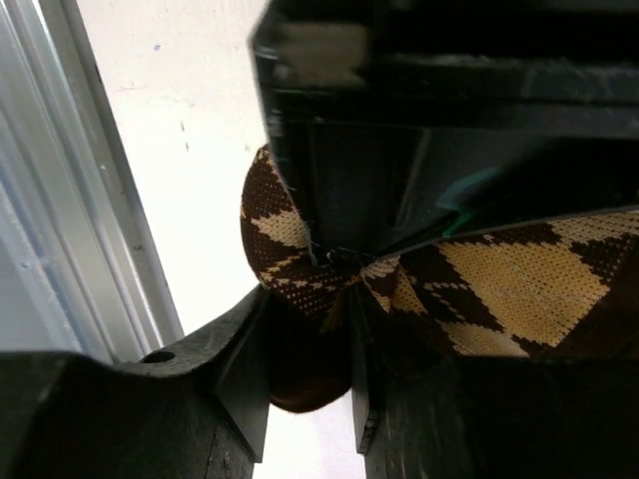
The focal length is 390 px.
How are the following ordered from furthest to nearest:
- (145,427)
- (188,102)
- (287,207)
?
1. (188,102)
2. (287,207)
3. (145,427)

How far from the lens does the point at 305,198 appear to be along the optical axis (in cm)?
7.9

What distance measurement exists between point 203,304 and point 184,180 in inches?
2.61

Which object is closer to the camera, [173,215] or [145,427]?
[145,427]

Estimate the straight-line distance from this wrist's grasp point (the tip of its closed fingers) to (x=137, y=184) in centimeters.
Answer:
9.6

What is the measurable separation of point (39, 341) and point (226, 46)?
244 mm

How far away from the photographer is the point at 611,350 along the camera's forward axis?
120 mm

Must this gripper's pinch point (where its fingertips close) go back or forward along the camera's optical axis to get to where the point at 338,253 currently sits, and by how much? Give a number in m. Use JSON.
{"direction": "back", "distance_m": 0.039}

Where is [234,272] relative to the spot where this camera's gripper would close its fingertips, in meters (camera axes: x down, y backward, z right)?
(-0.002, -0.032, -0.038)

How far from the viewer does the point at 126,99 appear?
158 millimetres

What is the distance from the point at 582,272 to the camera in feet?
0.38

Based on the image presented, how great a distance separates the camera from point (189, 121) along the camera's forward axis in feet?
0.50

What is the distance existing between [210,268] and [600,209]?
0.515 ft

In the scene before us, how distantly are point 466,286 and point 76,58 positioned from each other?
0.18 meters

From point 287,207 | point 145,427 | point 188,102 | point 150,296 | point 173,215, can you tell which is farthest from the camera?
point 150,296

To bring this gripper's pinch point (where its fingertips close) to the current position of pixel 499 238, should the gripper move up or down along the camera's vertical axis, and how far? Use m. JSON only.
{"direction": "up", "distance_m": 0.018}

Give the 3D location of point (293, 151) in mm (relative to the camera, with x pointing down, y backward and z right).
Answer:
(-14, -63, -6)

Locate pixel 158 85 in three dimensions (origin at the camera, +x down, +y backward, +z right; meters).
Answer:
(-0.059, -0.151, -0.066)

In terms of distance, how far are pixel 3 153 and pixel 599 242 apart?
0.25 m

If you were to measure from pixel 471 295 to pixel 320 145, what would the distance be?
3.75 inches

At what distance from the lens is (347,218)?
9.0 cm

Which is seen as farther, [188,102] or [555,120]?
[188,102]

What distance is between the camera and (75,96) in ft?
0.54

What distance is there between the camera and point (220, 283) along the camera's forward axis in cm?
18.7

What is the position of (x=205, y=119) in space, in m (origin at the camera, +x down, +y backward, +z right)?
(-0.046, -0.151, -0.047)

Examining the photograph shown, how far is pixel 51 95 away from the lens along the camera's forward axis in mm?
168
